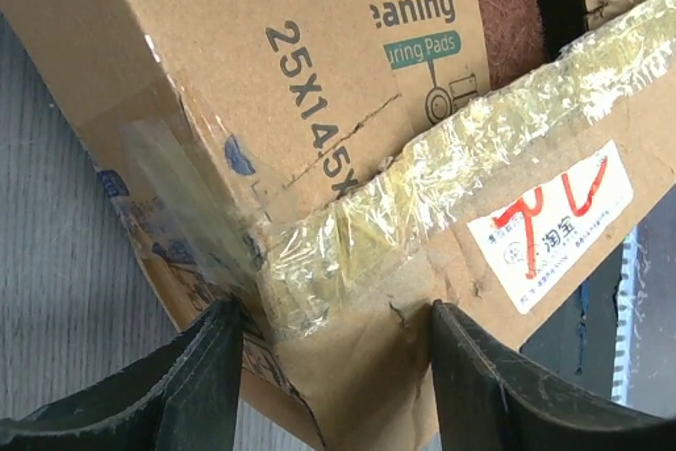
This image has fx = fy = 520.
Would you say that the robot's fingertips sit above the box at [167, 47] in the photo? no
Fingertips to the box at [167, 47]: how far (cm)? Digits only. 8.3
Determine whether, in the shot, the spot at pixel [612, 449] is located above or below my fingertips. below
